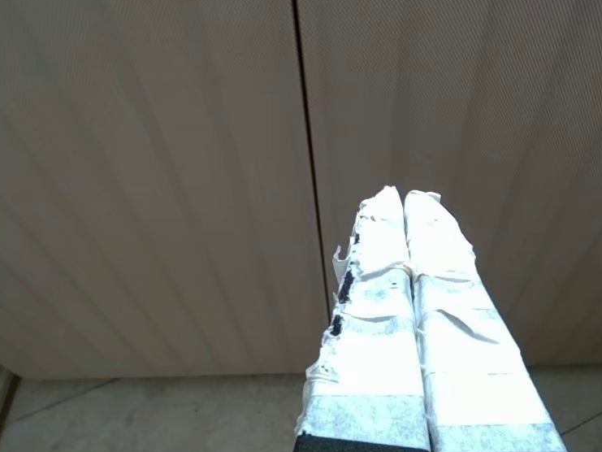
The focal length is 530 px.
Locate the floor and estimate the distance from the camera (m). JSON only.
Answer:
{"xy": [162, 438], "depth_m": 0.720}

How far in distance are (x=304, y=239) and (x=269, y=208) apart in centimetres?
4.9

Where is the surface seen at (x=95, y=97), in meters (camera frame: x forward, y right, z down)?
(0.329, -0.120, -0.075)

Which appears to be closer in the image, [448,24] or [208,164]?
[448,24]

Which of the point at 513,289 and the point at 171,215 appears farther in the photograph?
the point at 513,289

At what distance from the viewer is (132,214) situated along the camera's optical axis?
0.42m

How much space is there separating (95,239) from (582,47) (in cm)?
38.3

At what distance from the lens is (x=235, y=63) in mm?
301

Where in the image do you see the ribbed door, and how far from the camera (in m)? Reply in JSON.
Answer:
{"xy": [80, 146], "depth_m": 0.364}

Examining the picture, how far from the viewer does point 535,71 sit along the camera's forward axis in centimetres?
29.2

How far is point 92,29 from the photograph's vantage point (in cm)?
29.1

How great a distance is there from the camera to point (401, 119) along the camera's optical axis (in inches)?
12.89

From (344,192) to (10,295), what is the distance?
36.2 centimetres

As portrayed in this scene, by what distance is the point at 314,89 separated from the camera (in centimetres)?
31.2

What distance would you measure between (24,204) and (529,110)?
0.37m

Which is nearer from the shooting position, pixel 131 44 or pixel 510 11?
pixel 510 11

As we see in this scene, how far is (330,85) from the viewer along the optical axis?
30.9cm

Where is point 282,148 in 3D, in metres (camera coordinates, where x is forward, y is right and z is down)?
(0.353, -0.011, -0.051)

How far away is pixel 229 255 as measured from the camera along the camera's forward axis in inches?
18.23
